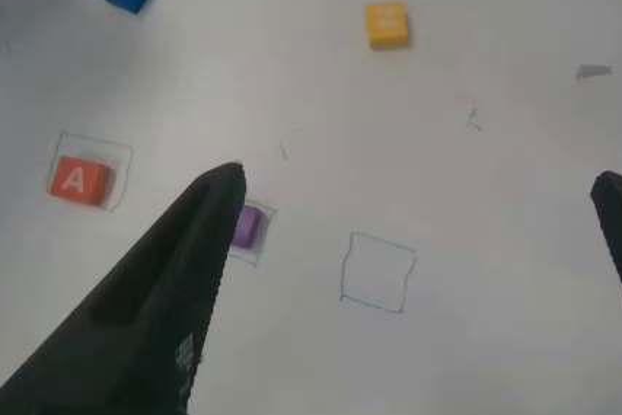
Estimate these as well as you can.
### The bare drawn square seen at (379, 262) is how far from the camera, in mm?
Looks like 347 millimeters.

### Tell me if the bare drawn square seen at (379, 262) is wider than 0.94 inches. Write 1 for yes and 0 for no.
1

